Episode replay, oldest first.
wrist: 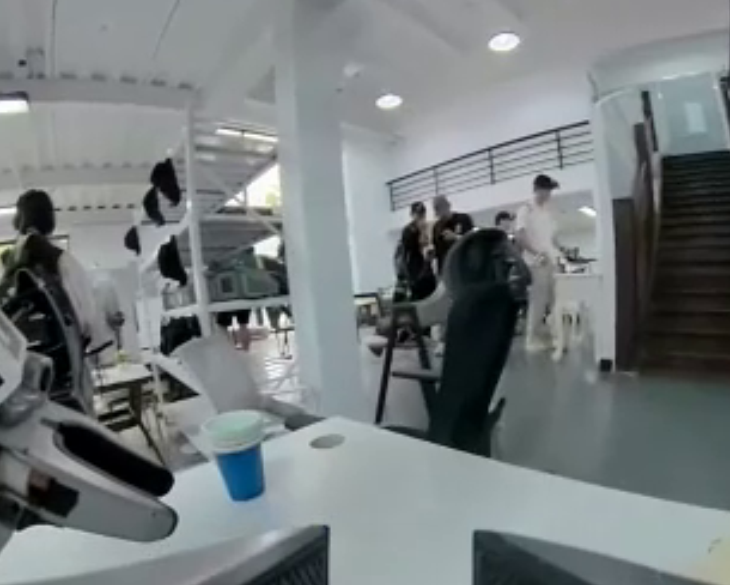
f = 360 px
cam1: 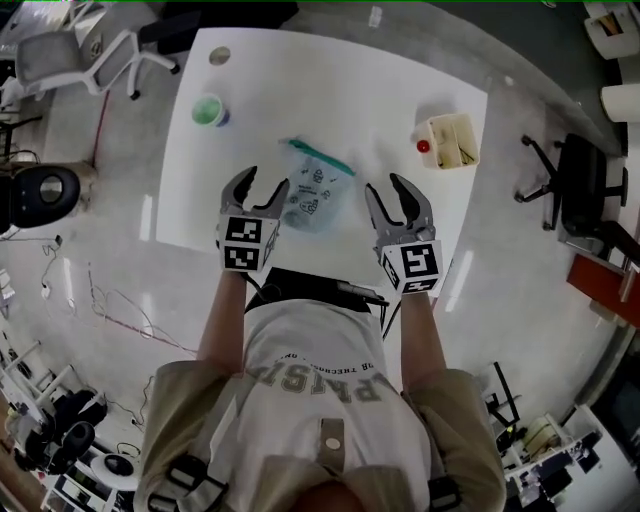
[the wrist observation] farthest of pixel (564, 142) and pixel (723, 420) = Pixel (564, 142)
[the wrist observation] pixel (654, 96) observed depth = 14.0 ft
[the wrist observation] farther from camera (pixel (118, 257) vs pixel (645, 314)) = Pixel (118, 257)
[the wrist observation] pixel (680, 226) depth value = 10.3 ft
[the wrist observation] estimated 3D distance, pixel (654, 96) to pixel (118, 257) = 27.0 ft
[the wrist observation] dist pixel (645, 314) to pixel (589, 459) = 6.0 ft
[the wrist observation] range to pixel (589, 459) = 4.1 ft
